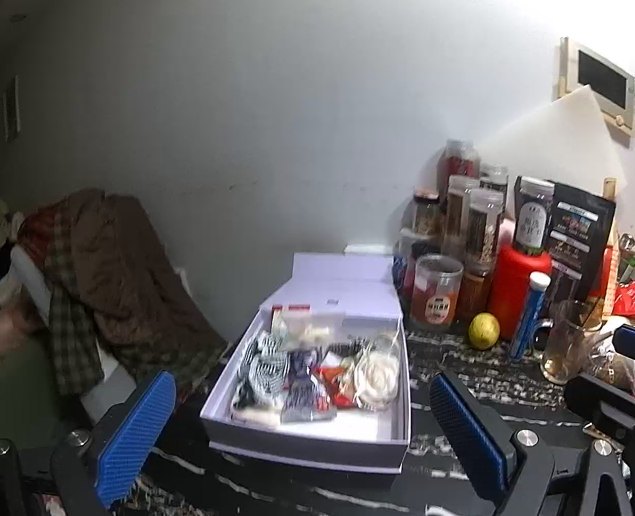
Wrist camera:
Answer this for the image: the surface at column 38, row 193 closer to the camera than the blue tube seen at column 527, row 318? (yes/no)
No
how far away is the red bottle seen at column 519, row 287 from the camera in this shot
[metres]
0.430 metres.
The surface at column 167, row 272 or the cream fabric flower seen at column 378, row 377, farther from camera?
It's the surface at column 167, row 272.
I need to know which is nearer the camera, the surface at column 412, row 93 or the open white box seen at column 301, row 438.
The open white box seen at column 301, row 438 is closer to the camera.
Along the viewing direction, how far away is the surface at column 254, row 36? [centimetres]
Close to 61.9 centimetres.
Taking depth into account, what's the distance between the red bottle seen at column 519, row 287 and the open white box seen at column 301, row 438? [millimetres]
That's roughly 398 millimetres.
